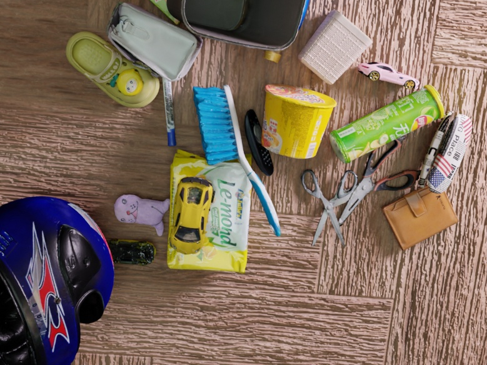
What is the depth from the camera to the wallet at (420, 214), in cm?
117.1
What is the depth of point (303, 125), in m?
1.023
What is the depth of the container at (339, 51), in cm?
107.5
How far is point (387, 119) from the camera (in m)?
1.077
